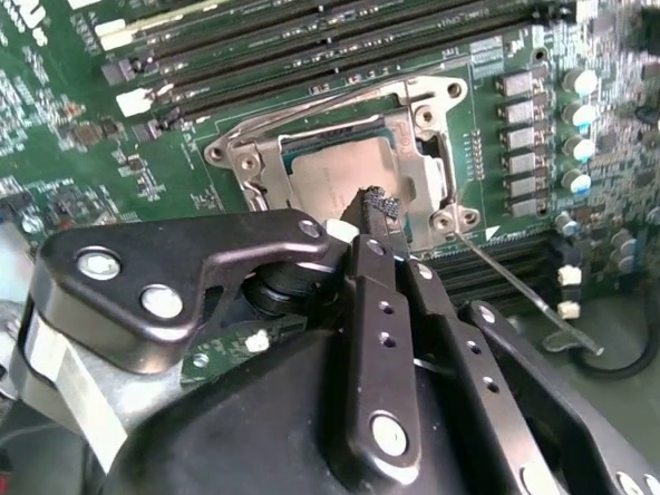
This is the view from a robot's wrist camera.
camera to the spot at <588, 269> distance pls 20.6 cm
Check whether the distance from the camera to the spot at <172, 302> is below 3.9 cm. no
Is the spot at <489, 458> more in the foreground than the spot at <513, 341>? yes
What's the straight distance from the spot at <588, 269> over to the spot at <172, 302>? 19.9 cm
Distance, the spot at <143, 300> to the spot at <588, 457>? 8.7 cm
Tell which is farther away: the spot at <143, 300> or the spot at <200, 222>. the spot at <200, 222>
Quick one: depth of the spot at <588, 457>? 8.4 cm
